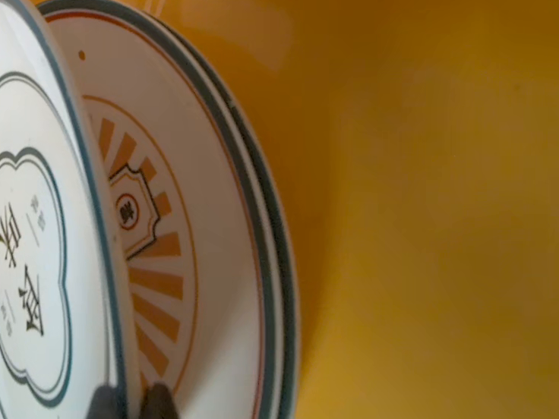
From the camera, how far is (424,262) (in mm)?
141

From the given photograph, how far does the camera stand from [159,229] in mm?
151

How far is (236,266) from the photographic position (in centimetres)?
13.4

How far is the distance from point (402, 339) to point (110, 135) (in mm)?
93

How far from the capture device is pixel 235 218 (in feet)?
0.428

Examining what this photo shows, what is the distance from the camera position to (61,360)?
0.469ft

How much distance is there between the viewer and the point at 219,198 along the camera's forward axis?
13.3cm

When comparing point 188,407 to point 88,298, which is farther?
point 188,407

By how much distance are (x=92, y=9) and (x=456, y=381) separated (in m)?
0.131

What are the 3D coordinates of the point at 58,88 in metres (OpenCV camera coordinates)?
(-0.049, -0.025, 0.106)

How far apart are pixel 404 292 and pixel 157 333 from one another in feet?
0.226

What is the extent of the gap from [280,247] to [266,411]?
0.035 m

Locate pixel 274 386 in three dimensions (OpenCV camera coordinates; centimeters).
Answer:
(-0.3, 3.7, 12.9)

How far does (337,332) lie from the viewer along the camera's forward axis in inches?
6.01

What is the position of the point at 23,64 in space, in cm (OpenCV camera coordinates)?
(-7.3, -3.8, 13.2)

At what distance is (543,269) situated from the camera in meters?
0.130

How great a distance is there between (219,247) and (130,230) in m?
0.036

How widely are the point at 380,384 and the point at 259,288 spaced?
0.042 m

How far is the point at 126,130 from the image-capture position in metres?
0.148
